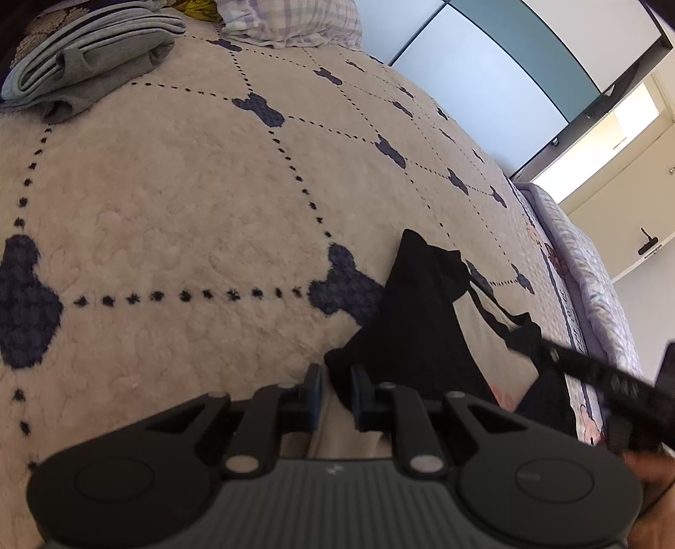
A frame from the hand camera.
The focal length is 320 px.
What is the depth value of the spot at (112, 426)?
It's roughly 3.7 in from the lens.
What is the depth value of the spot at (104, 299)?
It's roughly 4.6 in from the lens.
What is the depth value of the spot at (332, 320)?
It's roughly 7.3 in from the lens.
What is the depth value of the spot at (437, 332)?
It's roughly 8.5 in from the lens.
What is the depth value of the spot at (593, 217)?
It's roughly 66.3 in from the lens.
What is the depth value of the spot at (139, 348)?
It's roughly 4.6 in from the lens.
